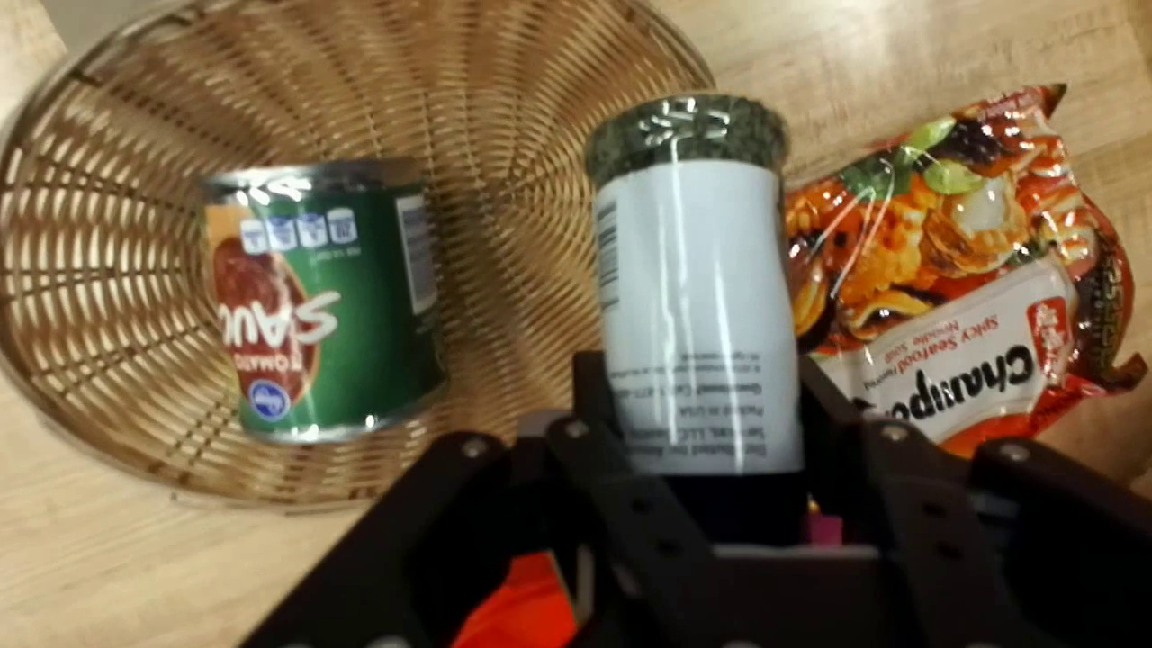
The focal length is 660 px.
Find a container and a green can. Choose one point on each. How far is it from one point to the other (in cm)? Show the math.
Container: pixel (697, 270), depth ≈ 13.3 cm
Green can: pixel (368, 342), depth ≈ 17.6 cm
Gap in the image plane ≈ 8.2 cm
Depth gap = 17.6 − 13.3 = 4.3 cm
Straight-line distance = √(gap in the image plane² + depth gap²) = √(8.2² + 4.3²) = 9.3 cm
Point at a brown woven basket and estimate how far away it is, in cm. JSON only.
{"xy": [513, 99], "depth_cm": 23.4}
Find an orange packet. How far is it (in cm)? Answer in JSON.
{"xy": [981, 244], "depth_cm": 22.7}
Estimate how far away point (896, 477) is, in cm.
10.3
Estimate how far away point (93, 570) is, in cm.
26.9
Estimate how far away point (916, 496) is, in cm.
9.8
